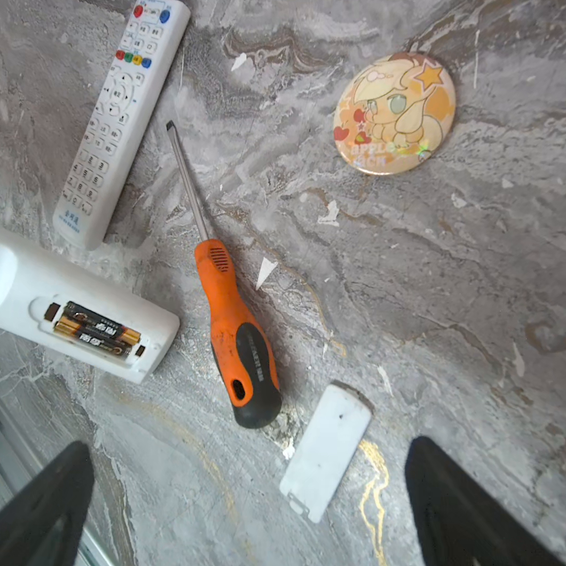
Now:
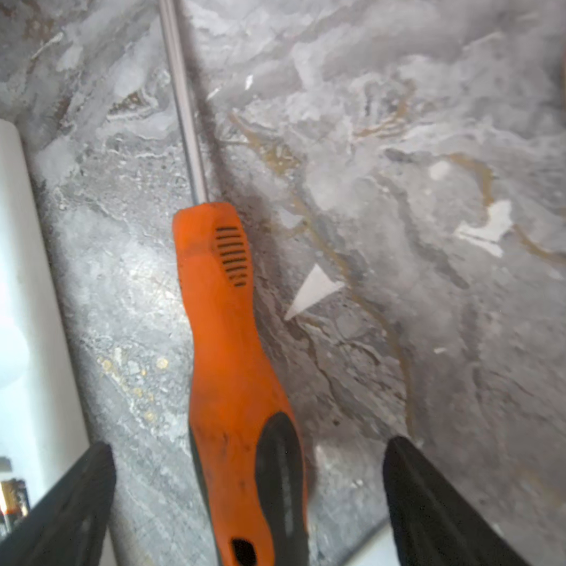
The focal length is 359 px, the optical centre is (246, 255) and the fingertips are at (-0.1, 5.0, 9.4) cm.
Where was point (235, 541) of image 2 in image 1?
[233, 381]
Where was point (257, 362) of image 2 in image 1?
[236, 303]
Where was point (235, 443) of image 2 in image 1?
[226, 335]
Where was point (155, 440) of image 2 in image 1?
[207, 382]
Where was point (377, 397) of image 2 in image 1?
[305, 315]
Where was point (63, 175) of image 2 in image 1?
[149, 254]
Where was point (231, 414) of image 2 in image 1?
[224, 324]
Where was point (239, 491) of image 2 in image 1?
[230, 355]
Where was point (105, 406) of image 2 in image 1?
[180, 370]
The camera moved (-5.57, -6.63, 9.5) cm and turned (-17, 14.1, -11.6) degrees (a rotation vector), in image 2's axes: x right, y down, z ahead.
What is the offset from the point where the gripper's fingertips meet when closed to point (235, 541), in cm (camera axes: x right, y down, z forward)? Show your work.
Same point in image 1: (233, 381)
Lens distortion: small
Without the rotation = (233, 381) rotated by (17, -14.1, 11.6) degrees = (131, 259)
Parallax in y = 259 - 541 = -282 px
Pixels from centre = 259 - 255 = 4 px
Depth = (focal length * move down - pixels from centre * move ahead) / parallax = (359 * (-6.63) - 4 * 9.5) / (-282) = (-2380.17 - 38) / (-282) = -2418.17 / (-282) = 8.6 cm
Right of the camera ≈ -0.2 cm
Down from the camera ≈ 6.4 cm
Offset = (right, down, depth) - fingertips = (-0.2, 6.4, 8.6) - (-0.1, 5.0, 9.4) = (-0.1, 1.4, -0.8) cm
Between the fingers? yes
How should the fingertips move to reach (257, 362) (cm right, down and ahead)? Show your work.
Same point in image 1: (236, 303)
Lens distortion: small
Without the rotation = (236, 303) rotated by (17, -14.1, 11.6) degrees = (146, 183)
Parallax in y = 183 - 362 = -179 px
Pixels from centre = 183 - 255 = -72 px
Depth = (focal length * move down - pixels from centre * move ahead) / parallax = (359 * (-6.63) - (-72) * 9.5) / (-179) = (-2380.17 - (-684)) / (-179) = -1696.17 / (-179) = 9.5 cm
Right of the camera = (x - centre x) * depth / focal length = (257 - 246) * 9.5 / 359 = 0.3 cm
Down from the camera = (y - centre y) * depth / focal length = (362 - 255) * 9.5 / 359 = 2.8 cm
Offset = (right, down, depth) - fingertips = (0.3, 2.8, 9.5) - (-0.1, 5.0, 9.4) = (0.4, -2.2, 0.1) cm
Between the fingers? no
